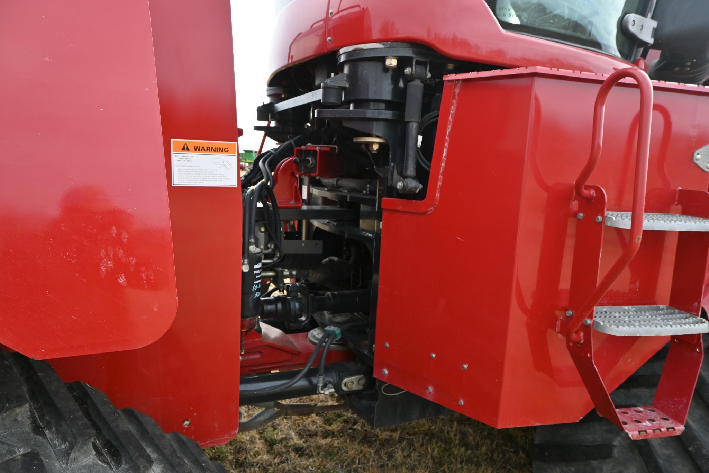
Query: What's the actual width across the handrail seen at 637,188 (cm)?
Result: ~19.9 centimetres
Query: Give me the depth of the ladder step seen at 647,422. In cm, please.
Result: ~223.6 centimetres
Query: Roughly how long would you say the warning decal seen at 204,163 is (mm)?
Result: ~205 millimetres
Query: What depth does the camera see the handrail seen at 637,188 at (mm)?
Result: ~1965 millimetres
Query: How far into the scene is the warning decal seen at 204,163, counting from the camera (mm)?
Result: ~2035 millimetres
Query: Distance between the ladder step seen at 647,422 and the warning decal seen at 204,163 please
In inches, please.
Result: ~67.3 inches
